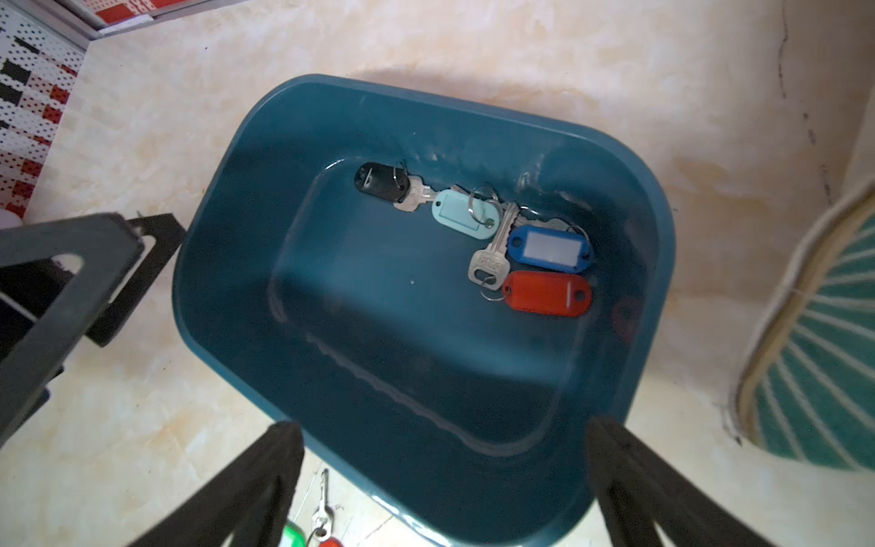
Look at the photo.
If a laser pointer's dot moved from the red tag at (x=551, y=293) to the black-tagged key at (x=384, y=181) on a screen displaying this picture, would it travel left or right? Left.
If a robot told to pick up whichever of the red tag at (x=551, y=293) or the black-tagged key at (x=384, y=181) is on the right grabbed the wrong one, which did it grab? The black-tagged key.
